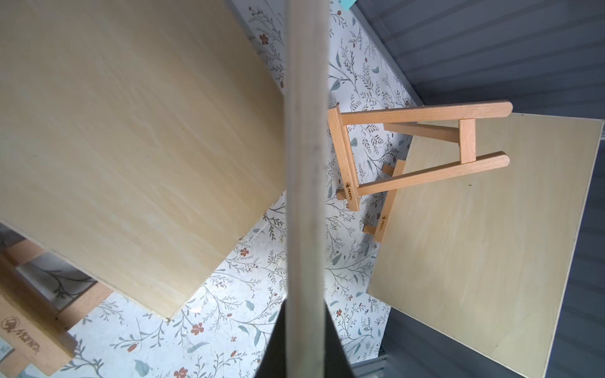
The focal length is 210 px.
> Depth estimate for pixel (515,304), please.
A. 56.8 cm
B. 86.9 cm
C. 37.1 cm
C
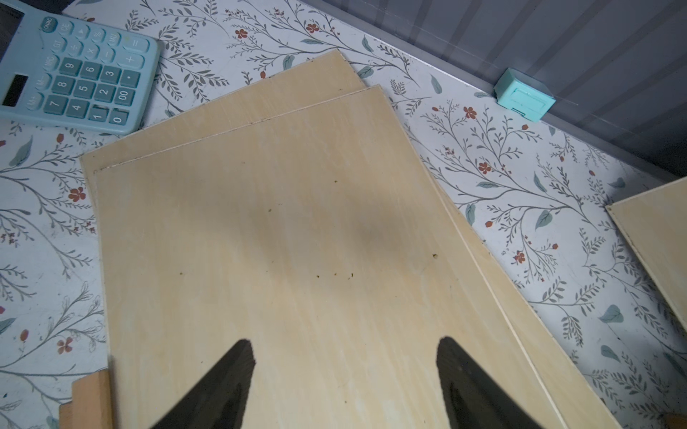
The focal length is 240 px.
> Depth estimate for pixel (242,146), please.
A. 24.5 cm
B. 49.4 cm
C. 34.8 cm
A
